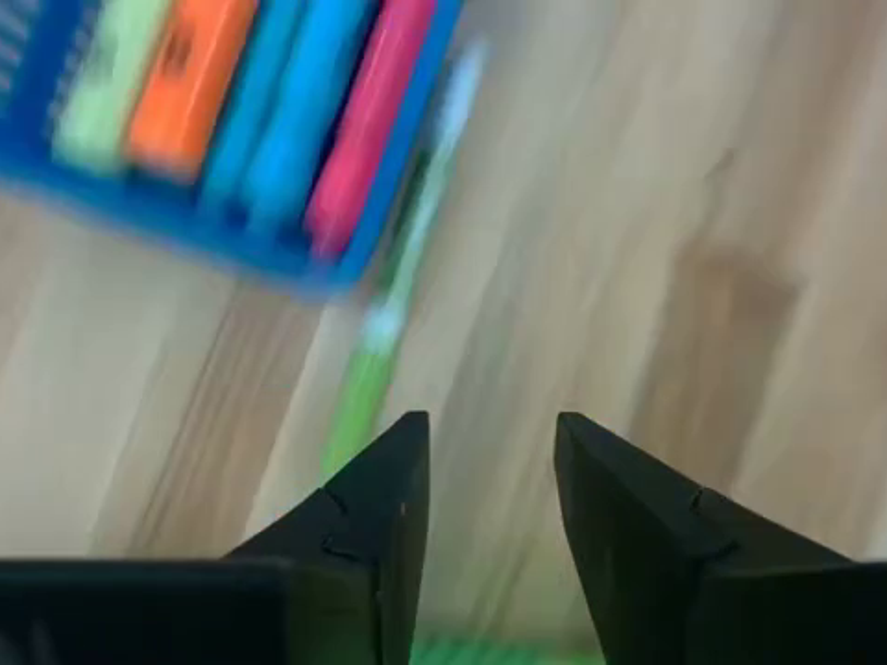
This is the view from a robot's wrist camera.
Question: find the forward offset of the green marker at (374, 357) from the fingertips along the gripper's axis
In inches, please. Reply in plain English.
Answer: The approach depth from the fingertips to the green marker at (374, 357) is about 2.6 inches.

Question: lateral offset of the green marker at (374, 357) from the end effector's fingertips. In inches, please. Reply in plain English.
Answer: The lateral shift required before the jaws line up with the green marker at (374, 357) is 1.2 inches left.

